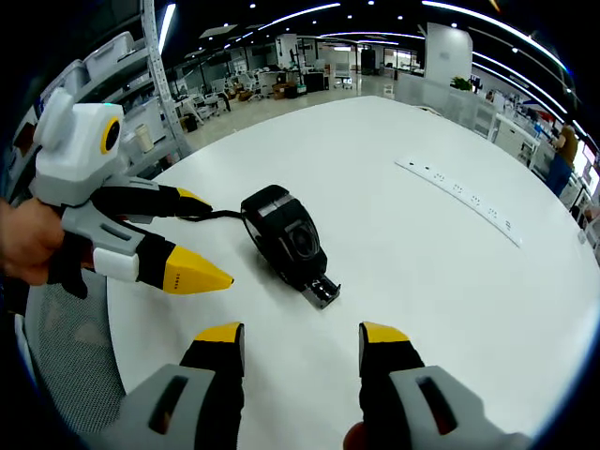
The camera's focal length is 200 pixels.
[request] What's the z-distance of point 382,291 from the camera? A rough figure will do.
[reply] About 0.19 meters
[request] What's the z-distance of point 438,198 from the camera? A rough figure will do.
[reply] About 0.27 meters
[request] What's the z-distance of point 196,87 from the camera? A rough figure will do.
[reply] About 3.62 meters
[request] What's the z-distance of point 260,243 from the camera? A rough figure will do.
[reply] About 0.19 meters
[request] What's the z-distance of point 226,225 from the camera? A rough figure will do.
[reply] About 0.27 meters
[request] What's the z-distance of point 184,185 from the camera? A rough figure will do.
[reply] About 0.37 meters
